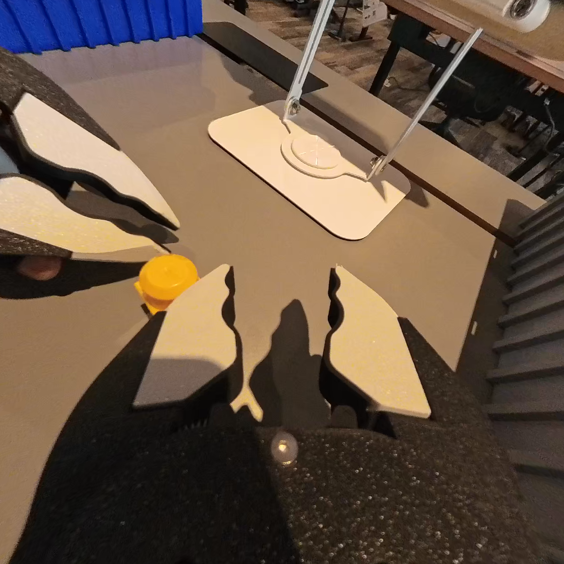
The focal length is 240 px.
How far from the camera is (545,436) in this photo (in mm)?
131

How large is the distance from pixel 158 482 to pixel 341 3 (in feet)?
18.276

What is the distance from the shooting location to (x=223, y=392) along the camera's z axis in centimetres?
7.0

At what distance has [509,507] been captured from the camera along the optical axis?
0.152 ft

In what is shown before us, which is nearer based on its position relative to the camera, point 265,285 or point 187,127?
point 265,285

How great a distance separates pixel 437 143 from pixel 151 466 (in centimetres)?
52.3

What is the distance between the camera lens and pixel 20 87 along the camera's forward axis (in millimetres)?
112

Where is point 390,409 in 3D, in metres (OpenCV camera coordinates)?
(0.028, 0.033, 0.062)

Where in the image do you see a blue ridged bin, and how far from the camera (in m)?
(91, 21), 0.298 m

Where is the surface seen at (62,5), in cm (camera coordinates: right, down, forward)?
(-25.1, -31.6, 27.1)

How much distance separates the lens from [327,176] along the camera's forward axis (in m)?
0.270

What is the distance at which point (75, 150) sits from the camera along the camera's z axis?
12.8cm

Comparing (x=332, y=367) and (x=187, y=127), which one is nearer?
(x=332, y=367)

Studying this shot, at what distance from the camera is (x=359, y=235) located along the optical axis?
0.240 metres

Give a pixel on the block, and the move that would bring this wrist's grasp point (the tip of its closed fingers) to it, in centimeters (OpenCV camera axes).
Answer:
(166, 277), offset (-5.7, 0.6, -2.9)

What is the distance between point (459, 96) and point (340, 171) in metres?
2.000

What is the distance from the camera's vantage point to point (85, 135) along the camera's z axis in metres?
0.132

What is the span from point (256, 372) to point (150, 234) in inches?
5.43
